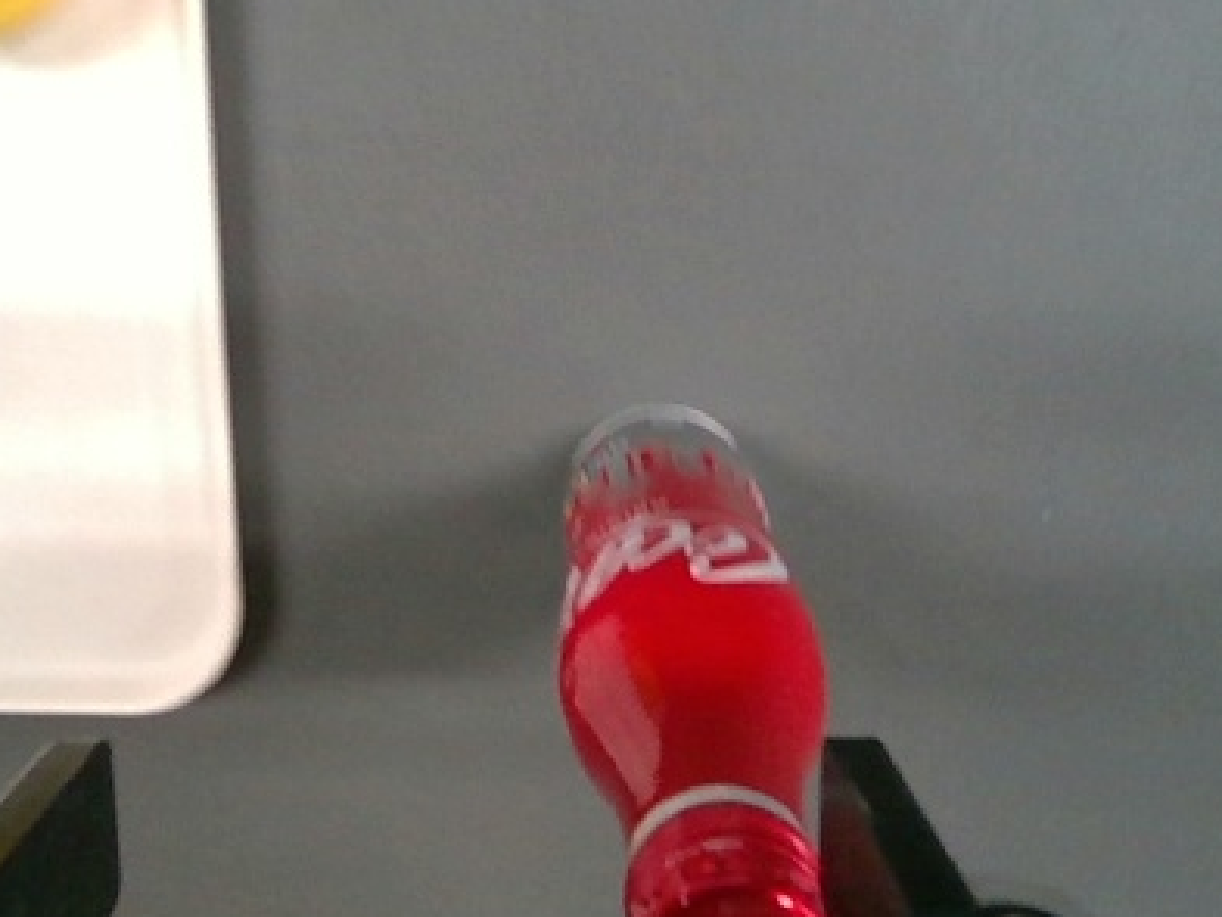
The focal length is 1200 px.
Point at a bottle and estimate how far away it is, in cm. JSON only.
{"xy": [691, 672], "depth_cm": 19.6}
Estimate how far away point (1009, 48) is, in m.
0.296
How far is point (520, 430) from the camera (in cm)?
31.9
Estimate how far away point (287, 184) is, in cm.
30.7
